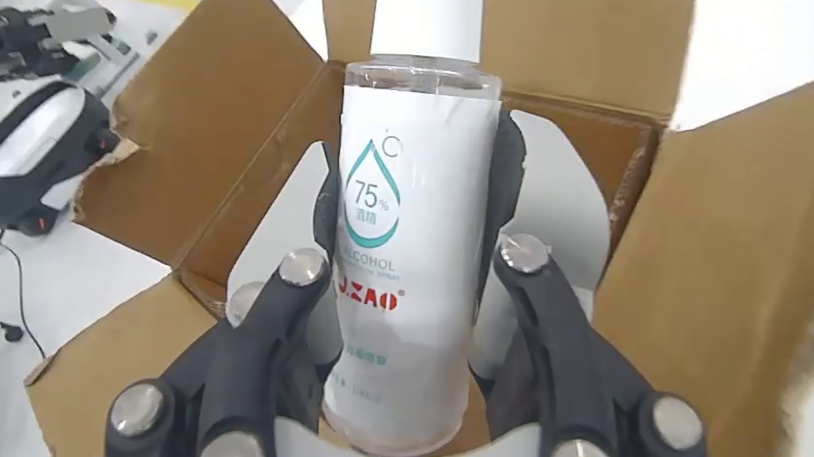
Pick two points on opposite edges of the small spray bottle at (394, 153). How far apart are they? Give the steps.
Actual span ≈ 3.6 cm
Edge pixels: (340, 148), (489, 163)
Apparent span = √((489 - 340)² + (163 - 148)²) = 150 px
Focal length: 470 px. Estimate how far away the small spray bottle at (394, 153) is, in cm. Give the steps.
Distance = focal length × actual span / apparent span = 470 × 3.6 / 150 = 11.3 cm
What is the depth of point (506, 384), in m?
0.08
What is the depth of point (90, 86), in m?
2.40
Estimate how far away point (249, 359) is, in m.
0.07
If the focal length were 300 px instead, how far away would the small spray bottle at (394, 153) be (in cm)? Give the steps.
Distance = focal length × actual span / apparent span = 300 × 3.6 / 150 = 7.2 cm
